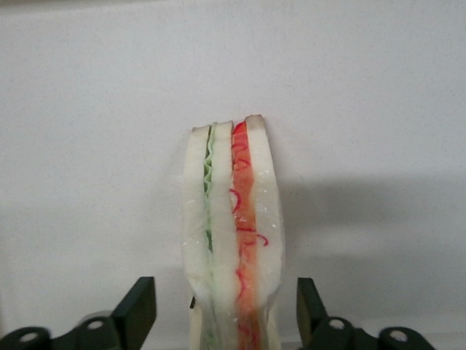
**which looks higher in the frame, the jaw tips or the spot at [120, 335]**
the jaw tips

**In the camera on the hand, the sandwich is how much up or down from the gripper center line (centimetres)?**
up by 3.1

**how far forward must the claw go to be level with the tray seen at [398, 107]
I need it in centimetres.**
5.6

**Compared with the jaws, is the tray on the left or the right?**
right

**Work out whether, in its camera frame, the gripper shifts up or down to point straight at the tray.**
up

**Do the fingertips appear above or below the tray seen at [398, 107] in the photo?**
below

